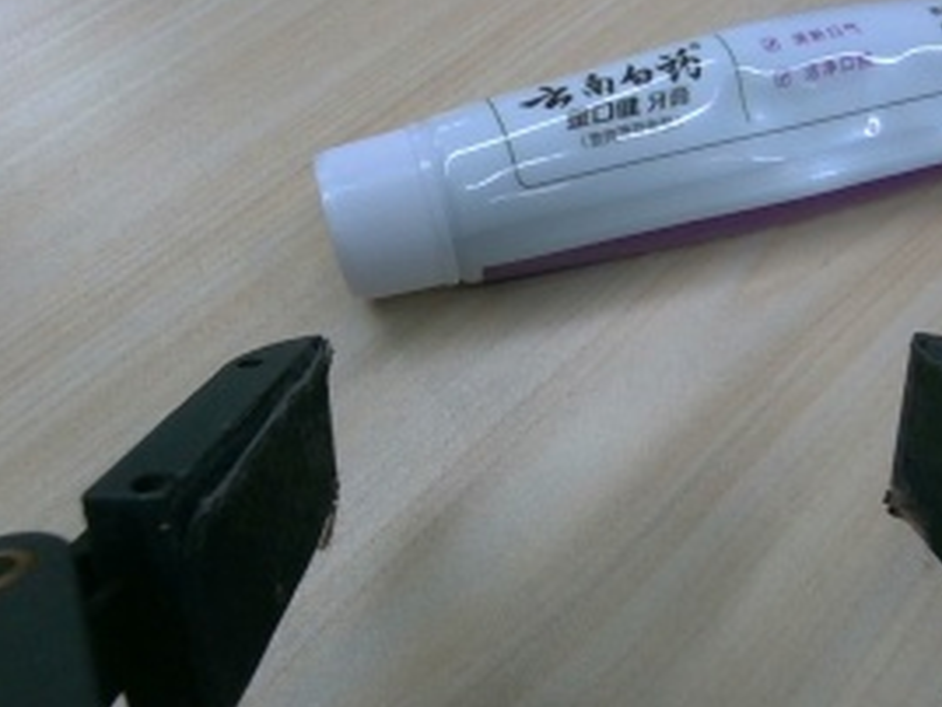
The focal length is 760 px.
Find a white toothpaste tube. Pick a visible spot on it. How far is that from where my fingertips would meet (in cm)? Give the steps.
Where the fingertips would meet: pixel (621, 372), depth ≈ 11.4 cm
White toothpaste tube: pixel (695, 141), depth ≈ 13.2 cm
Forward = object depth - fingertip depth = 13.2 - 11.4 = 1.8 cm
Right of the fingertips ≈ 1.4 cm
Down from the fingertips ≈ -3.9 cm
Distance = sqrt(forward^2 + right^2 + down^2) = sqrt(1.8^2 + 1.4^2 + (-3.9)^2) = 4.5 cm
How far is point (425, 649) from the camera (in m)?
0.115
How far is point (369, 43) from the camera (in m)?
0.173
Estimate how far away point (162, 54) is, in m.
0.171
